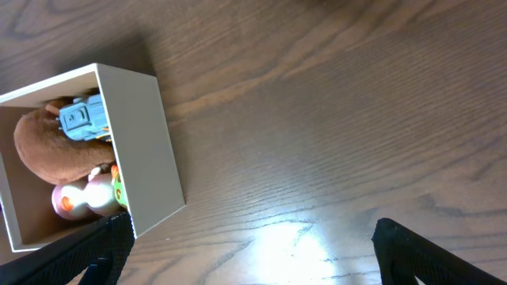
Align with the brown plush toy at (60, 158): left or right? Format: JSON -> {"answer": "left"}
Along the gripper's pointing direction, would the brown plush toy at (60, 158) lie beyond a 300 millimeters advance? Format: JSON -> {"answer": false}
